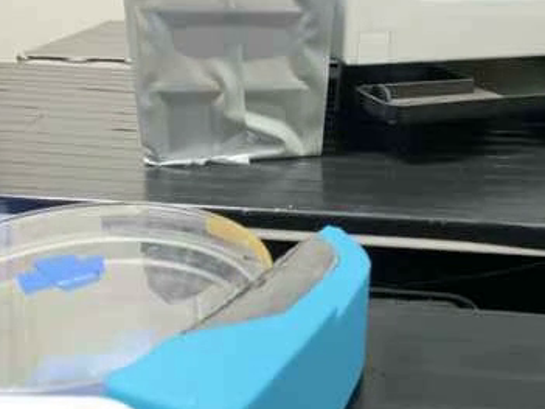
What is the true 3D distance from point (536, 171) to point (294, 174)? 0.110 m
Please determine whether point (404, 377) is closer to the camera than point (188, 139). yep
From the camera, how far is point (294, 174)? 0.305 m
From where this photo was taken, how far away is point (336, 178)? 0.300 m
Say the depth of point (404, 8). 0.329 m
